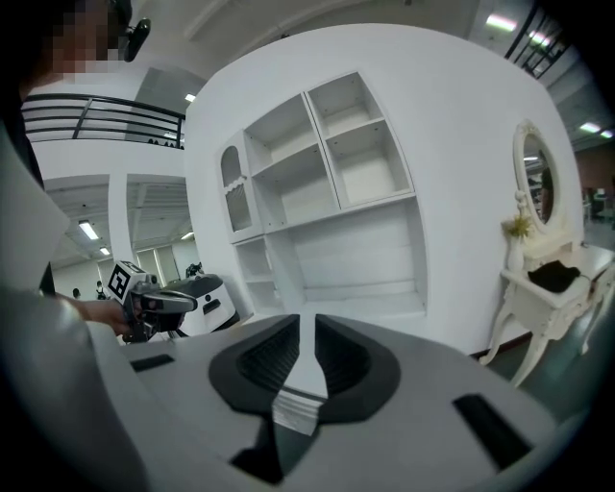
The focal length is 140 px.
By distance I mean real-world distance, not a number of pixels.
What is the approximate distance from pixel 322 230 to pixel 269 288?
59.5 centimetres

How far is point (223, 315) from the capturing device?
103.4cm

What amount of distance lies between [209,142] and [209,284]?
54.01 inches

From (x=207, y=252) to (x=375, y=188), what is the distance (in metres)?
1.693

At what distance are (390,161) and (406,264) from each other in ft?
1.731

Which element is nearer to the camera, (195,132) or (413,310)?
(413,310)

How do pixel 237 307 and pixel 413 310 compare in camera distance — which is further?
pixel 237 307

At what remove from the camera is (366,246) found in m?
0.758

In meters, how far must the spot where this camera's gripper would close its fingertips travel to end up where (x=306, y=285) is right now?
0.892

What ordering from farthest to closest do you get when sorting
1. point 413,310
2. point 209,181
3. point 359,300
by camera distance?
1. point 209,181
2. point 359,300
3. point 413,310

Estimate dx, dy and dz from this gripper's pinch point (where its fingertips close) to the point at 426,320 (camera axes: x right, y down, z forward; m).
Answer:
(0.498, 0.261, 0.351)

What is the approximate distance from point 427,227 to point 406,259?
302 mm

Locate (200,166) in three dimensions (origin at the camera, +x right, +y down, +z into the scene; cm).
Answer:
(-115.7, -84.3, 124.8)

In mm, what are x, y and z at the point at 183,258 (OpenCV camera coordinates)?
(-5689, 622, 5434)

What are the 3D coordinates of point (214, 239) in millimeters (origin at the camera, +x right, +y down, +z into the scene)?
(-924, -47, 1306)

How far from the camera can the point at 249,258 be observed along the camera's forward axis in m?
0.929

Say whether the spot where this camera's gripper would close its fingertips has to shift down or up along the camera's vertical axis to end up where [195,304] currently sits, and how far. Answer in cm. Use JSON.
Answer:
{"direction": "down", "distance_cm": 6.6}

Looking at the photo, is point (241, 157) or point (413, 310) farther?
point (241, 157)

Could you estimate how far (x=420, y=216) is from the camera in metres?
0.438

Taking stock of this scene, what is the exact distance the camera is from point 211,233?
4.299ft

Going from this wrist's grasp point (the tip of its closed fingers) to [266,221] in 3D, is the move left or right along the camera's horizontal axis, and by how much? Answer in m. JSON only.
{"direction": "left", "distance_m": 0.209}

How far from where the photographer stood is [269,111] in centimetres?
58.9

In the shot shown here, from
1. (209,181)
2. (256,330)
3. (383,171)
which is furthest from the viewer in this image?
(209,181)

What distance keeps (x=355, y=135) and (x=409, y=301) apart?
80.4 cm

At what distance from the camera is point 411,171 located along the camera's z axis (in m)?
0.416

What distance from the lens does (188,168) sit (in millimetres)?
1392

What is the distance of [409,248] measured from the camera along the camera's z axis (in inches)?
26.04
